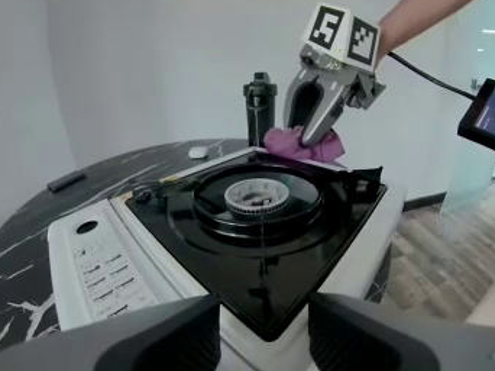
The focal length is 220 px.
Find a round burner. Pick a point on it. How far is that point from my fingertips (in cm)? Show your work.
Where the fingertips would meet: at (283, 287), depth ≈ 11.0 cm
Round burner: at (255, 194), depth ≈ 24.3 cm
Ahead = object depth - fingertip depth = 24.3 - 11.0 = 13.3 cm
Right of the fingertips ≈ -2.3 cm
Down from the fingertips ≈ -4.5 cm
Distance = √(ahead² + right² + down²) = √(13.3² + (-2.3)² + (-4.5)²) = 14.2 cm
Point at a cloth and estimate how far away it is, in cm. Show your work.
Position in the image: (284, 142)
Opposite edges: (264, 139), (343, 147)
Size in pixels = √((343 - 264)² + (147 - 139)²) = 79 px
Real size ≈ 12.7 cm
Distance from the camera = focal length · real size / size in pixels = 220 · 12.7 / 79 = 35.4 cm
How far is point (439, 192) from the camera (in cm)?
166.9
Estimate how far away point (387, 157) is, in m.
1.37
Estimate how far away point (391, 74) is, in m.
1.11
